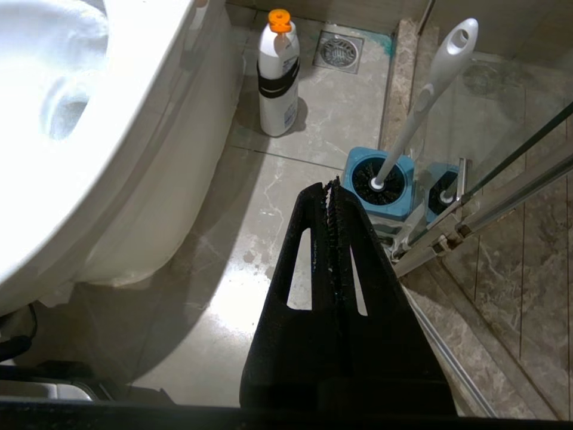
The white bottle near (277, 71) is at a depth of 0.601 m.
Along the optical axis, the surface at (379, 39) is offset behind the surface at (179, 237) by 0.191 m.
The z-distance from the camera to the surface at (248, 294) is 0.675 m.
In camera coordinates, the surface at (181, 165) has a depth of 0.605 m.
